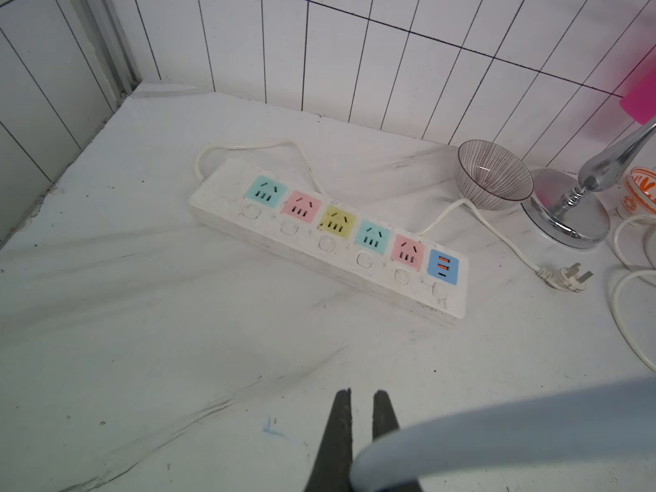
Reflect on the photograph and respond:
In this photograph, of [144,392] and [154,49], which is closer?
[144,392]

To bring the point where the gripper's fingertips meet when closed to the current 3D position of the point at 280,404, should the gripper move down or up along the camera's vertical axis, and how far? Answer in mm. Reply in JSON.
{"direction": "down", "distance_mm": 70}

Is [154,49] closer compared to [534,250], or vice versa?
[534,250]

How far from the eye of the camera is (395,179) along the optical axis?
1.283ft

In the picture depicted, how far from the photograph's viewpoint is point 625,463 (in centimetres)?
23.3

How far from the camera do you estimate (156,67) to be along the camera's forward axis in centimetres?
42.6

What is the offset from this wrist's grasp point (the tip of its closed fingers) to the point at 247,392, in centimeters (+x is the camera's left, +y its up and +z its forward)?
(7.5, -6.0, 13.7)

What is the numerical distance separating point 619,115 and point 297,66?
514 millimetres

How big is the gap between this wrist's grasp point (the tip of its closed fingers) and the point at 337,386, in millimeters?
160

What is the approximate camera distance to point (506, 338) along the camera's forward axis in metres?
0.286

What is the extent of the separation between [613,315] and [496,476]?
0.880ft

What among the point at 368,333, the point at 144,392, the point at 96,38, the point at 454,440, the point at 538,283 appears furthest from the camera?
the point at 96,38

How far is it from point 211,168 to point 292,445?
28.8 cm

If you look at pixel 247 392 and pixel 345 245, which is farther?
pixel 345 245

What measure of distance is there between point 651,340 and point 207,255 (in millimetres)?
540

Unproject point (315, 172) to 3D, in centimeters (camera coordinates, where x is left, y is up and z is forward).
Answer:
(1.4, 9.1, 37.3)

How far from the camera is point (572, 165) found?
472mm

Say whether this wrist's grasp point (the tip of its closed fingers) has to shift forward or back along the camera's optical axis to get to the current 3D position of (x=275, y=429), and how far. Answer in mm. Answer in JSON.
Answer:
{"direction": "forward", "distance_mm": 127}

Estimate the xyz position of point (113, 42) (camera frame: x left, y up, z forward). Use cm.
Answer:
(28.3, 25.4, 40.5)

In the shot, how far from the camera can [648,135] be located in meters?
0.290

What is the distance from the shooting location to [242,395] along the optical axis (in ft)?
0.755

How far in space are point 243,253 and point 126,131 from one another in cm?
21.7

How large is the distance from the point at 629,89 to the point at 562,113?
85 mm

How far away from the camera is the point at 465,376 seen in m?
0.260

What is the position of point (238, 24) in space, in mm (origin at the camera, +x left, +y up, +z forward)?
(113, 269, 375)

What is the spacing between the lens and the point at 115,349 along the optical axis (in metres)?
0.238

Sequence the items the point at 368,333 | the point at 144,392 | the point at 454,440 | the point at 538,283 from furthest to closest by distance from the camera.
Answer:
the point at 538,283 > the point at 368,333 > the point at 144,392 > the point at 454,440
